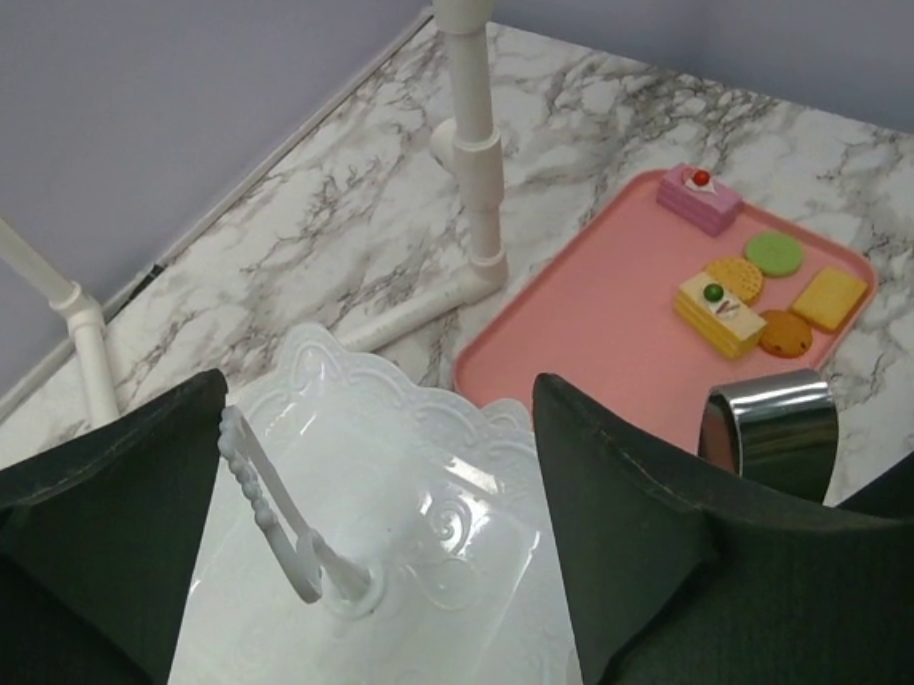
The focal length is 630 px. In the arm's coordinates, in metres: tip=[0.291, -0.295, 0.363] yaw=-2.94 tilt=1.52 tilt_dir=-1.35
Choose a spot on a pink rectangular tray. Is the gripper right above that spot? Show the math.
Pink rectangular tray: at (596, 324)
Where the gripper would land: (492, 636)
Error right in the image ≈ 0.107 m
Error up in the image ≈ 0.235 m
Image right, in the arm's axes = (cos(yaw), sin(yaw)) = (cos(-2.94), sin(-2.94)) = (-0.980, -0.200)
Image up, in the arm's axes = (-sin(yaw), cos(yaw)) = (0.200, -0.980)
Move = error right × image right + error up × image up = 0.107 × (-0.980, -0.200) + 0.235 × (0.200, -0.980) = (-0.058, -0.252) m
Target = tip + move = (0.291, -0.295) + (-0.058, -0.252) = (0.233, -0.547) m
Length of the move = √((-0.058)² + (-0.252)²) = 0.259 m
Lined up (within 0.02 m)? 0.259 ≥ 0.02, so no
